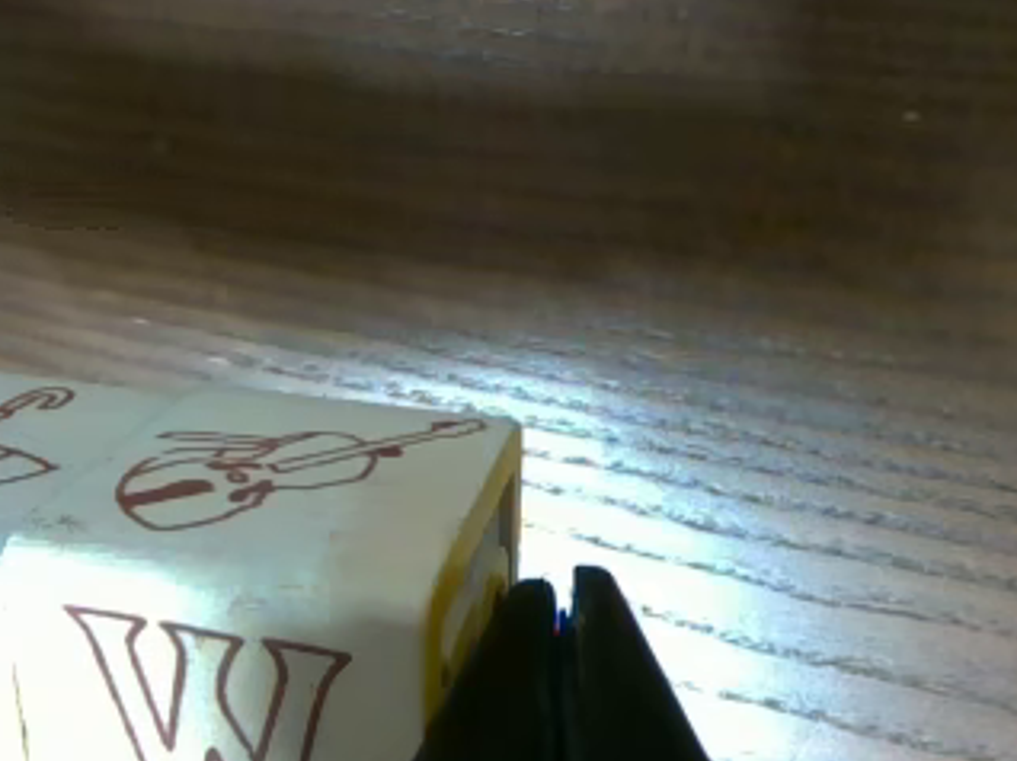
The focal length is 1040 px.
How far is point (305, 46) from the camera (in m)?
0.141
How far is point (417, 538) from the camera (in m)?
0.082
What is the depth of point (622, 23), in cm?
13.0
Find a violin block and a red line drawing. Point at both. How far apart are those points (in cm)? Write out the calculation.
Violin block: pixel (260, 577), depth ≈ 7.7 cm
Red line drawing: pixel (203, 481), depth ≈ 9.0 cm
Difference across the image ≈ 0.9 cm
Depth difference = 9.0 - 7.7 = 1.3 cm
Straight-line distance = sqrt(difference across the image^2 + depth difference^2) = sqrt(0.9^2 + 1.3^2) = 1.6 cm
